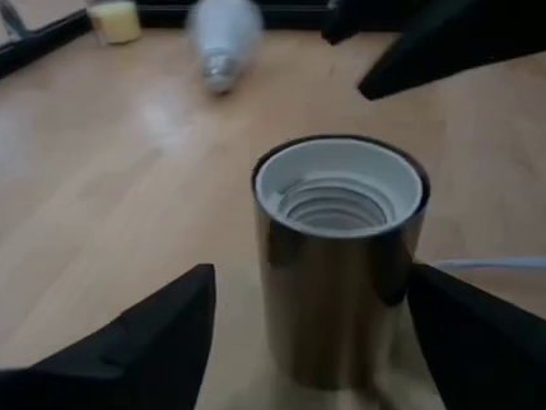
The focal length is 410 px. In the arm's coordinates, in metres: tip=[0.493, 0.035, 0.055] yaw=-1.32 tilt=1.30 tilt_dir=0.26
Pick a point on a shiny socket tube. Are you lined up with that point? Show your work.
Shiny socket tube: pixel (340, 270)
Going straight down, the gripper lands at: (308, 345)
Error right in the image ≈ 0.006 m
Error up in the image ≈ -0.010 m (measured in the arm's xy plane; from this camera angle, the point appears above the landing spot)
Image right, in the arm's axes = (cos(yaw), sin(yaw)) = (cos(-1.32), sin(-1.32)) = (0.248, -0.969)
Image up, in the arm's axes = (-sin(yaw), cos(yaw)) = (0.969, 0.248)
Move = error right · image right + error up · image up = 0.006 · (0.248, -0.969) + (-0.010) · (0.969, 0.248) = (-0.008, -0.008) m
Target = tip + move = (0.493, 0.035) + (-0.008, -0.008) = (0.485, 0.027) m
Distance to move = √((-0.008)² + (-0.008)²) = 0.011 m
Lined up (within 0.02 m)? 0.011 < 0.02, so yes
